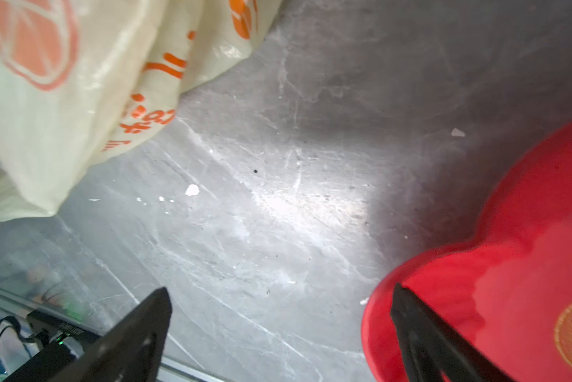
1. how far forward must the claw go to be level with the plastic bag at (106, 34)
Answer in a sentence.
The forward distance from the fingertips along the gripper's pointing direction to the plastic bag at (106, 34) is 22 mm.
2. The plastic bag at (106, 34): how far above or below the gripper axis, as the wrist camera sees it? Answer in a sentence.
Looking through the wrist camera, the vertical separation between the gripper's forward line and the plastic bag at (106, 34) is 89 mm up.
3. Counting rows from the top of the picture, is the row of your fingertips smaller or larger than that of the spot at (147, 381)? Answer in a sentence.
The row number is smaller for the fingertips.
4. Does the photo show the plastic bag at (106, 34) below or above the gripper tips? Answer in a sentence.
In the photo, the plastic bag at (106, 34) is above the gripper tips.
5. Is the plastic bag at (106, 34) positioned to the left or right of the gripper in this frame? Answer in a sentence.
To line up with the plastic bag at (106, 34), the gripper must shift left.
